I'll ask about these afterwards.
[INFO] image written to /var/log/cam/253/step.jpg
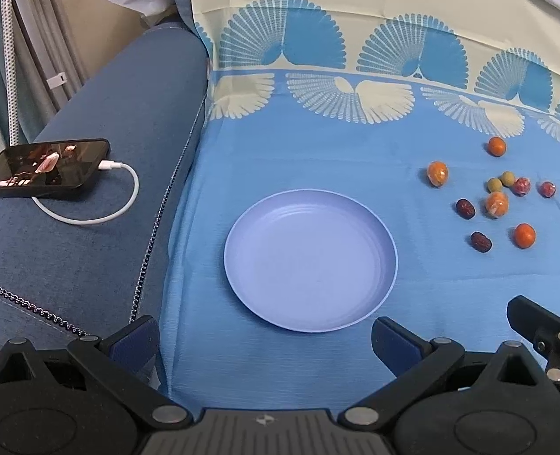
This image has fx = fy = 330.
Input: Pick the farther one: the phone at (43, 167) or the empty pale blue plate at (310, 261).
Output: My answer is the empty pale blue plate.
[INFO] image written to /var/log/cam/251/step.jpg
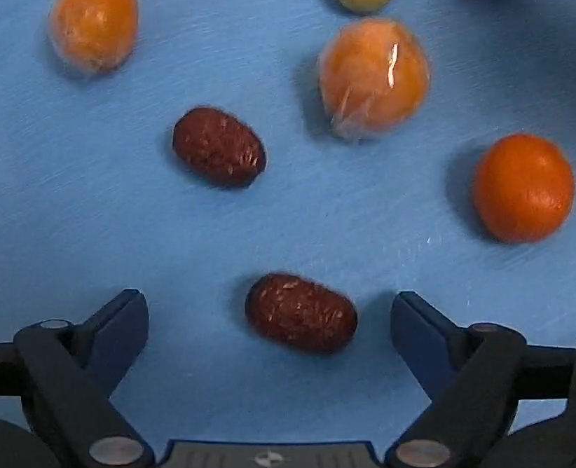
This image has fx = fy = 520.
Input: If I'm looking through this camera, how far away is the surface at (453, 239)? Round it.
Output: It's about 0.17 m away.
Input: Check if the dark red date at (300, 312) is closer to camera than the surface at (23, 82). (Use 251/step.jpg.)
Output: yep
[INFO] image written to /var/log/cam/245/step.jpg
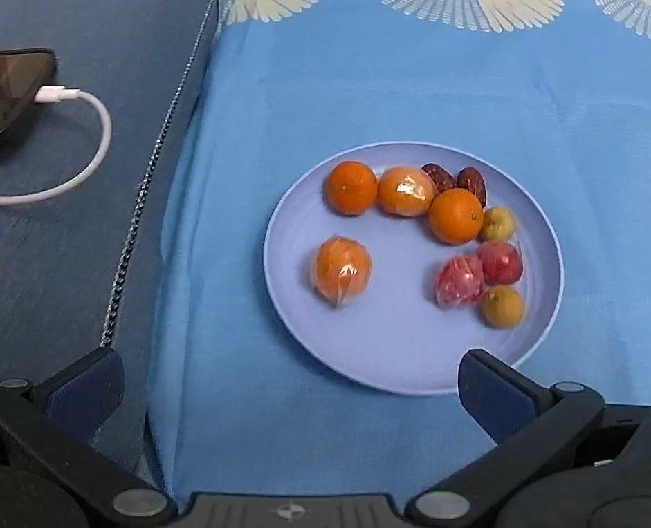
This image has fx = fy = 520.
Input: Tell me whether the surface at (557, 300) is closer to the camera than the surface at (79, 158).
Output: nope
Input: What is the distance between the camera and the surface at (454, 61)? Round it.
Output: I'd estimate 0.49 m.
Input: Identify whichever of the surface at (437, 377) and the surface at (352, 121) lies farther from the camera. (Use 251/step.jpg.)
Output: Farther: the surface at (352, 121)
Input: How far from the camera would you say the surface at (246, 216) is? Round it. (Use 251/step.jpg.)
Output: 0.17 m from the camera.
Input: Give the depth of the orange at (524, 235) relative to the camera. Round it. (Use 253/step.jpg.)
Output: Estimated at 0.38 m.
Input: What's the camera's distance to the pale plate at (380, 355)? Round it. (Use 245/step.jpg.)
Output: Estimated at 0.32 m.
